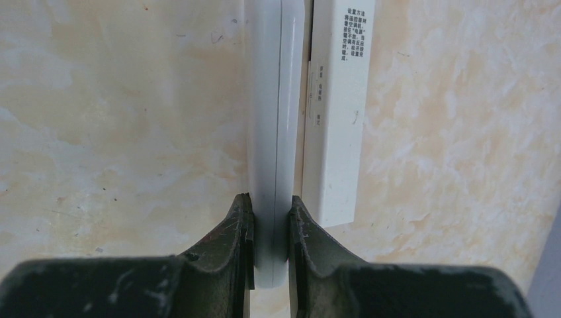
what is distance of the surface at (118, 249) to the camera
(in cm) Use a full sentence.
Looking through the camera, the surface at (118, 249) is about 15.1 centimetres away.

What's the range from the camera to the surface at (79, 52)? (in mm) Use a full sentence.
From the lens, the surface at (79, 52) is about 126 millimetres away.

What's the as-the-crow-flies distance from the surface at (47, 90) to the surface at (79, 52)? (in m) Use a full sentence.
The segment joining the surface at (47, 90) and the surface at (79, 52) has a length of 0.021 metres.

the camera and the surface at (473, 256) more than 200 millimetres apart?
Yes

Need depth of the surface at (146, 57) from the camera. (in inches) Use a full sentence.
From where the picture was taken, the surface at (146, 57) is about 5.4 inches away.

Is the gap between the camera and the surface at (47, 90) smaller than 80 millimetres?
No

